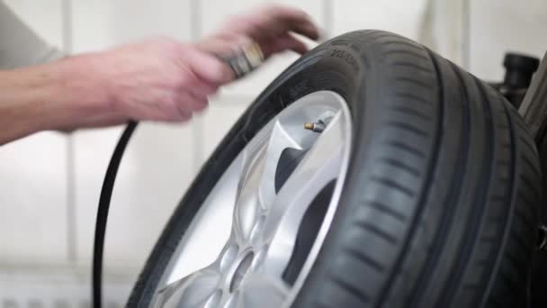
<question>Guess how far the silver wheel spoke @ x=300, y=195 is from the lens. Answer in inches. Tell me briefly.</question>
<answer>From where the picture was taken, the silver wheel spoke @ x=300, y=195 is about 29.2 in away.</answer>
